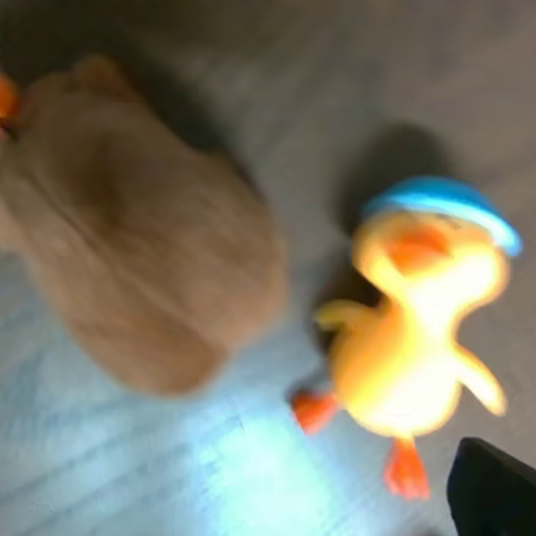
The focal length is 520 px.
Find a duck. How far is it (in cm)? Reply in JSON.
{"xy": [439, 245], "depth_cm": 18.3}
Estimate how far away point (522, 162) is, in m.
0.228
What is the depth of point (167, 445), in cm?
24.6
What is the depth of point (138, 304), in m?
0.155
